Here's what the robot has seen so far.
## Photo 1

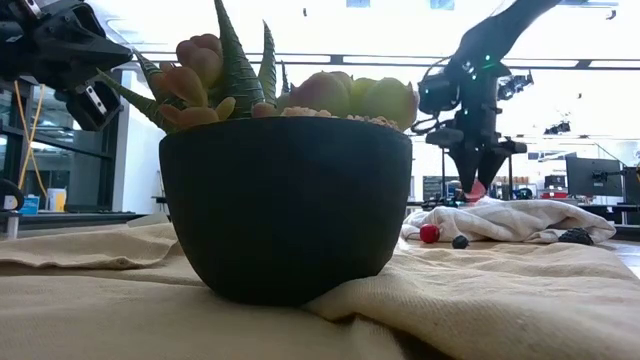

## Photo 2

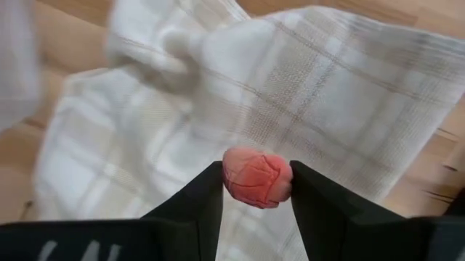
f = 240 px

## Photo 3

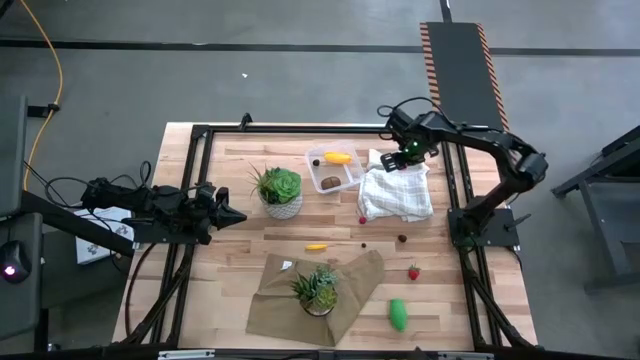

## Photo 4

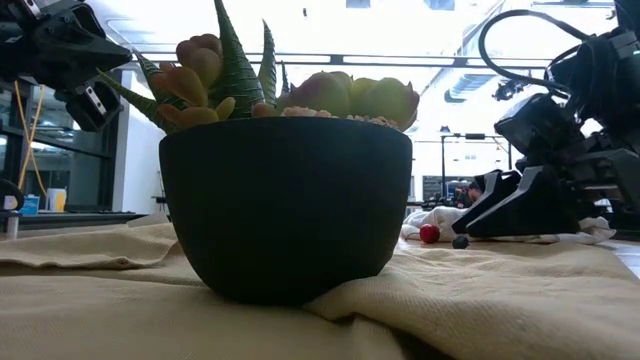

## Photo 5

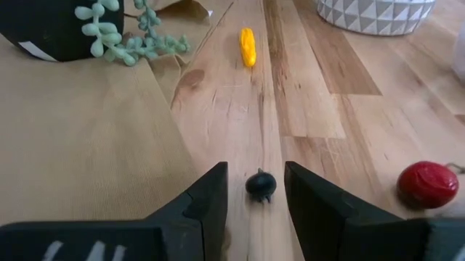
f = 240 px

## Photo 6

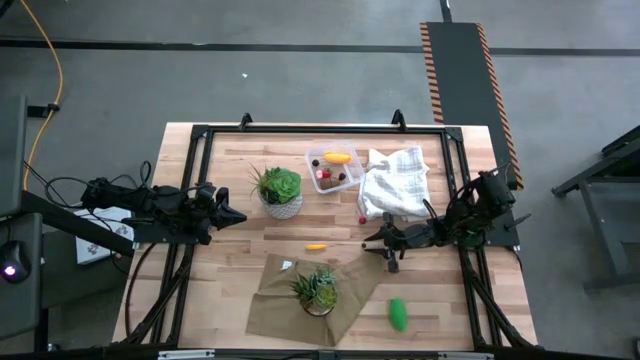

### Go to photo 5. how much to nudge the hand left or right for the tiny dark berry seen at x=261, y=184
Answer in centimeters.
0.1 centimetres to the right

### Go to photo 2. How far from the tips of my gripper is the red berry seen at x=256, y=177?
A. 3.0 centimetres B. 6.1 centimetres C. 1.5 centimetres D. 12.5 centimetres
C.

